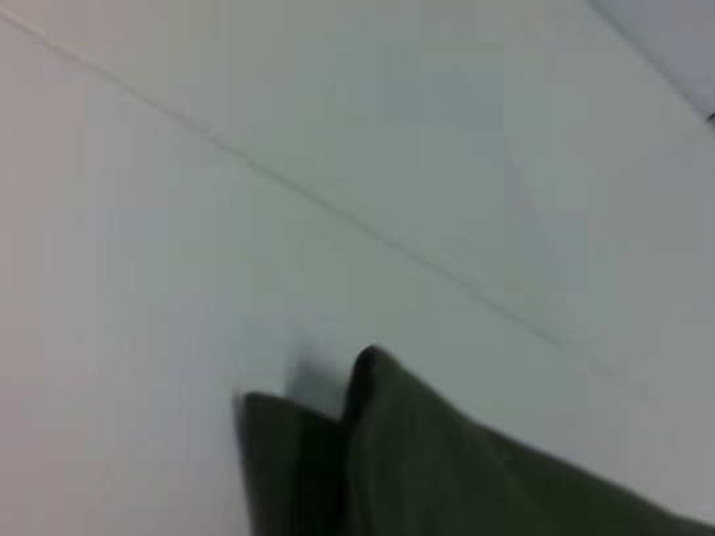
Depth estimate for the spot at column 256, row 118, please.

13.7 in

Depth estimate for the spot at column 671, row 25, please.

40.1 in

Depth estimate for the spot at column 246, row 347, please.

10.6 in

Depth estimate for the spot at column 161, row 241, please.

10.5 in

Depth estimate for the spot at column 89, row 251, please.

9.6 in

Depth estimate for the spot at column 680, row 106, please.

41.6 in

